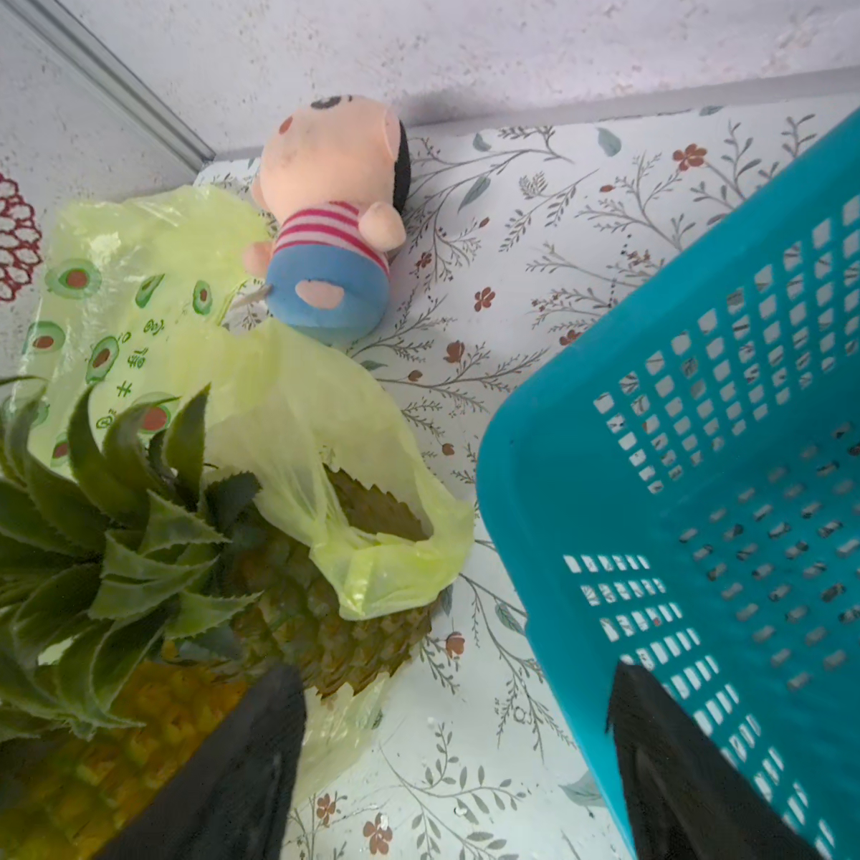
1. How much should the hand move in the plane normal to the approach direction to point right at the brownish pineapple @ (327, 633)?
left: 5.4 cm, down: 7.0 cm
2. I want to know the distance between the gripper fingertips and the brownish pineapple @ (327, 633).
11.6 cm
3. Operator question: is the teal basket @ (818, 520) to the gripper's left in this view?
no
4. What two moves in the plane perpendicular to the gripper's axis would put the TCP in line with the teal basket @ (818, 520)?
right: 15.1 cm, down: 3.8 cm
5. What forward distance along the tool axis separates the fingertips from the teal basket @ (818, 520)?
10.3 cm
